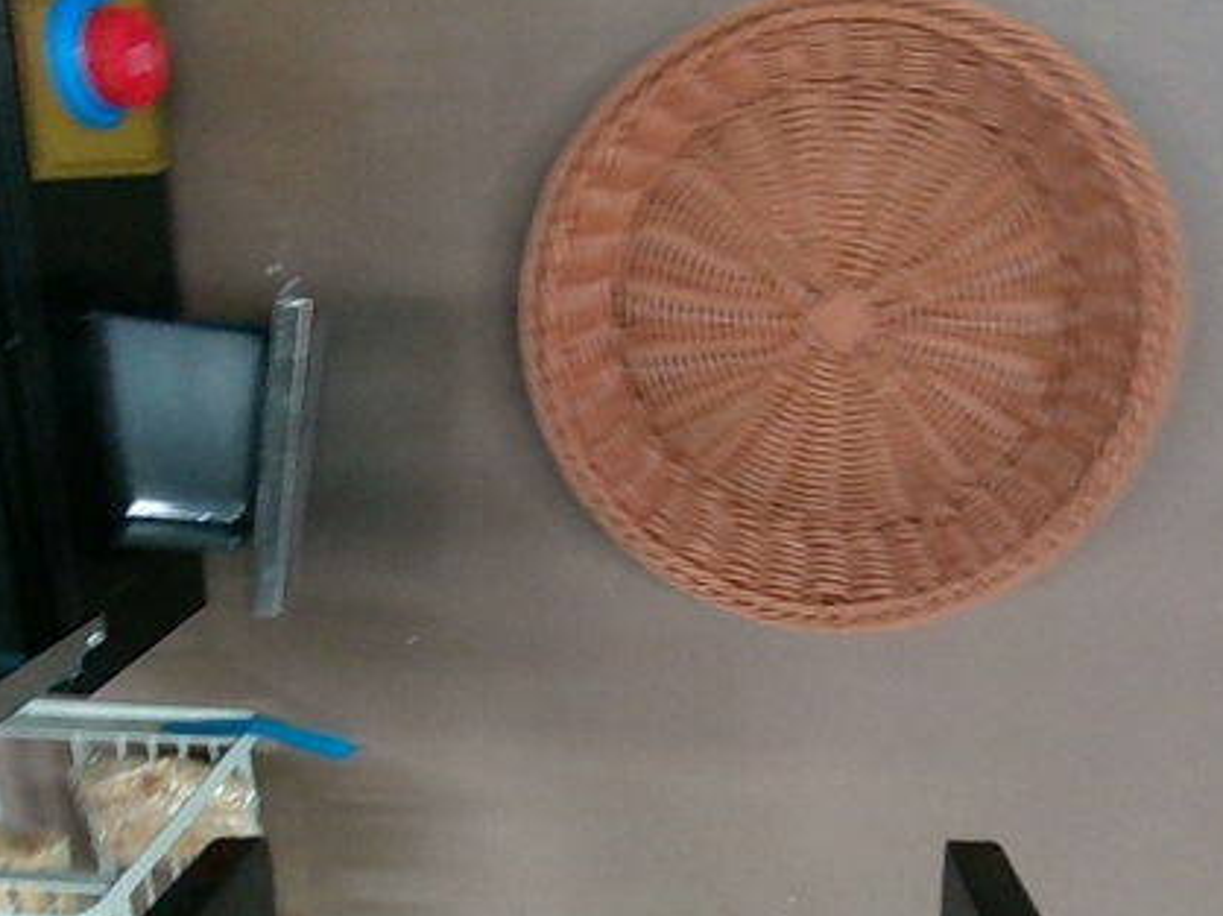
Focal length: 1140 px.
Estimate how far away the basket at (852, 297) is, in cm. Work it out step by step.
Physical size: about 29.2 cm
Opposite edges: (522, 307), (1183, 307)
Size in the image = 1183 - 522 = 661 px
Depth = focal length * physical size / size in the image = 1140 * 29.2 / 661 = 50.4 cm
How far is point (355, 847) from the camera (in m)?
0.70
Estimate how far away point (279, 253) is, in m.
0.58
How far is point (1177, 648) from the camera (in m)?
0.61
